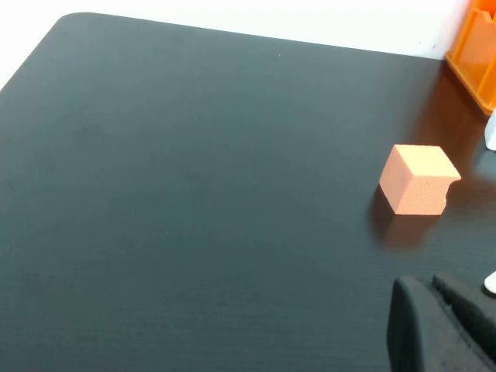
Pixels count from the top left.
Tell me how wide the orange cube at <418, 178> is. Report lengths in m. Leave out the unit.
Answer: 0.053
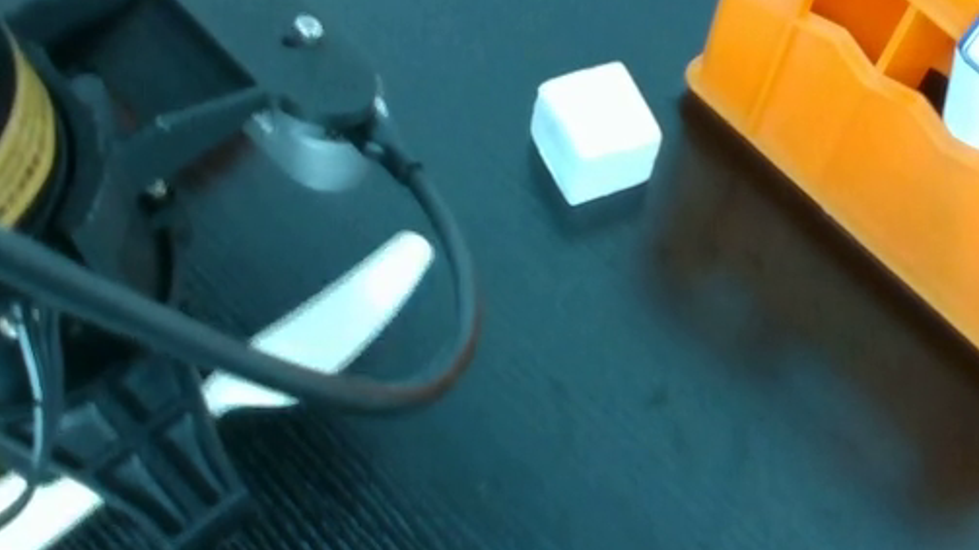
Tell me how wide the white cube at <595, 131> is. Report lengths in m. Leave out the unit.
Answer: 0.044
